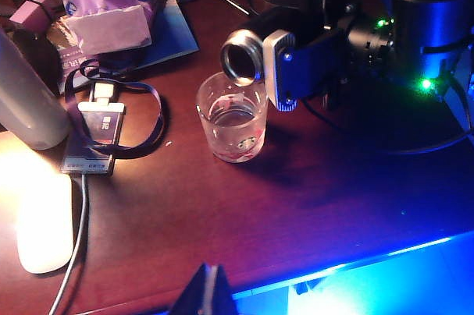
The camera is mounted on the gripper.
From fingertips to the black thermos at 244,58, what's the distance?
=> 25.7 cm.
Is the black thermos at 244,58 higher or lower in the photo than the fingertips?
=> Higher.
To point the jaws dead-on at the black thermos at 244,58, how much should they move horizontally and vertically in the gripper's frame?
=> Right by 0.7 cm, down by 2.3 cm.
